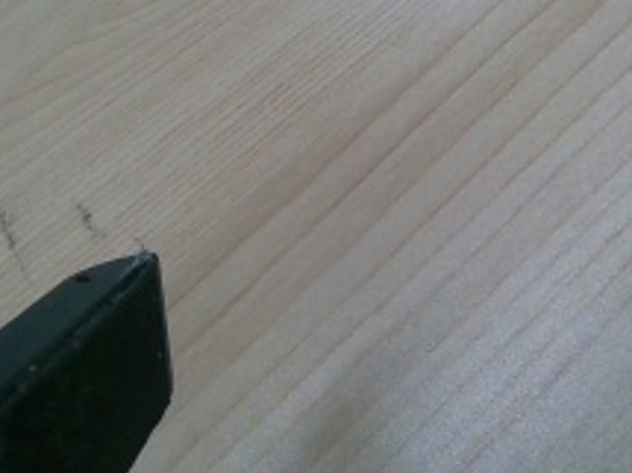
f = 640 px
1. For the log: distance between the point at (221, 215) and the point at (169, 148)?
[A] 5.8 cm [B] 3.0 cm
B
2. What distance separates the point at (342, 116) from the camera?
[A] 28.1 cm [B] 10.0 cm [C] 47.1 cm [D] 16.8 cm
D
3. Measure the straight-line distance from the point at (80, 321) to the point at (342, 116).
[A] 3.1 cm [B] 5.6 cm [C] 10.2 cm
C
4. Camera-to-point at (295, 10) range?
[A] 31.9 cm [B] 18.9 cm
B
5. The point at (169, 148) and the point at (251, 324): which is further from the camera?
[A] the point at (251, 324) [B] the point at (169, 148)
B
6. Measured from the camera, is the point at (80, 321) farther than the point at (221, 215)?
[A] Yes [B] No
B
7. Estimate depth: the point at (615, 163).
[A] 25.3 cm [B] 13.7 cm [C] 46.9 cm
B
